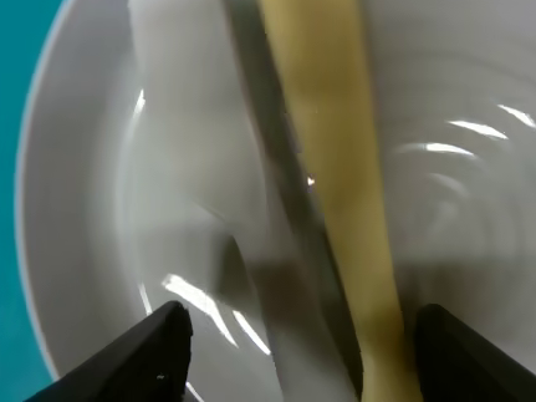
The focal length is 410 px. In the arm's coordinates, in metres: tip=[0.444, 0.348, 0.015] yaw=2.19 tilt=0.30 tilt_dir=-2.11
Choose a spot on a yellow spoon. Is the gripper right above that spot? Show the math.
Yellow spoon: pixel (323, 141)
Going straight down, the gripper lands at: (300, 324)
Error right in the image ≈ 0.005 m
Error up in the image ≈ 0.043 m
Image right, in the arm's axes = (cos(yaw), sin(yaw)) = (cos(2.19), sin(2.19)) = (-0.580, 0.814)
Image up, in the arm's axes = (-sin(yaw), cos(yaw)) = (-0.814, -0.580)
Move = error right × image right + error up × image up = 0.005 × (-0.580, 0.814) + 0.043 × (-0.814, -0.580) = (-0.038, -0.021) m
Goal = tip + move = (0.444, 0.348) + (-0.038, -0.021) = (0.406, 0.327) m
Length of the move = √((-0.038)² + (-0.021)²) = 0.043 m
Lined up (within 0.02 m)? 0.043 ≥ 0.02, so no
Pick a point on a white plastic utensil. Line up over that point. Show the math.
White plastic utensil: pixel (175, 116)
Going straight down, the gripper lands at: (300, 324)
Error right in the image ≈ -0.030 m
Error up in the image ≈ 0.048 m
Image right, in the arm's axes = (cos(yaw), sin(yaw)) = (cos(2.19), sin(2.19)) = (-0.580, 0.814)
Image up, in the arm's axes = (-sin(yaw), cos(yaw)) = (-0.814, -0.580)
Move = error right × image right + error up × image up = -0.030 × (-0.580, 0.814) + 0.048 × (-0.814, -0.580) = (-0.022, -0.052) m
Goal = tip + move = (0.444, 0.348) + (-0.022, -0.052) = (0.422, 0.296) m
Length of the move = √((-0.022)² + (-0.052)²) = 0.056 m
Lined up to begin with (within 0.02 m)? 0.056 ≥ 0.02, so no
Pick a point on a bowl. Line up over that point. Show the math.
Bowl: pixel (529, 203)
Going straight down, the gripper lands at: (300, 324)
Error right in the image ≈ 0.052 m
Error up in the image ≈ 0.028 m
Image right, in the arm's axes = (cos(yaw), sin(yaw)) = (cos(2.19), sin(2.19)) = (-0.580, 0.814)
Image up, in the arm's axes = (-sin(yaw), cos(yaw)) = (-0.814, -0.580)
Move = error right × image right + error up × image up = 0.052 × (-0.580, 0.814) + 0.028 × (-0.814, -0.580) = (-0.053, 0.026) m
Goal = tip + move = (0.444, 0.348) + (-0.053, 0.026) = (0.391, 0.374) m
Length of the move = √((-0.053)² + 0.026²) = 0.059 m
Lined up to begin with (within 0.02 m)? 0.059 ≥ 0.02, so no
